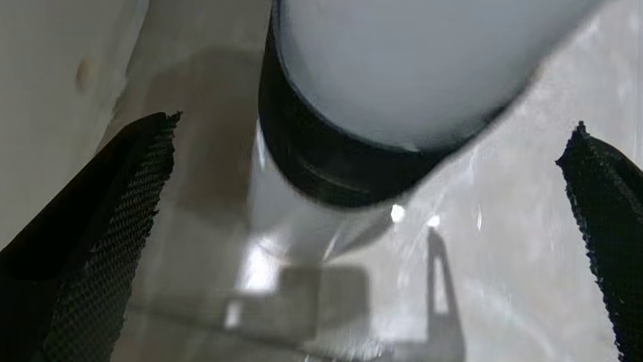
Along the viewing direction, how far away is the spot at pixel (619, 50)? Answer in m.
Around 0.270 metres.

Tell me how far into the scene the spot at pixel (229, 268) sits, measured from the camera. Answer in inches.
The camera is 8.1 inches from the spot at pixel (229, 268).

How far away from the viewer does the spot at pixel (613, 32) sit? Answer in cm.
The camera is 27.3 centimetres from the spot at pixel (613, 32).

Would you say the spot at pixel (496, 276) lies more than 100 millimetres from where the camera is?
Yes

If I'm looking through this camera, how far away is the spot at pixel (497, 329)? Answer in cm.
22.9 centimetres or so.

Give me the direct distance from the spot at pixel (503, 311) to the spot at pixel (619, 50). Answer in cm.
Just about 15.1 centimetres.

